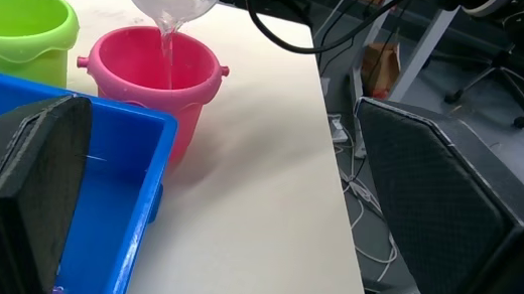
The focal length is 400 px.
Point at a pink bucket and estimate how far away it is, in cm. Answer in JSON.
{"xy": [126, 63], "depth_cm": 36.2}
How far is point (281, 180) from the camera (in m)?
0.366
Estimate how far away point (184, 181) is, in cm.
34.0
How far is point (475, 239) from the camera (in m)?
0.061
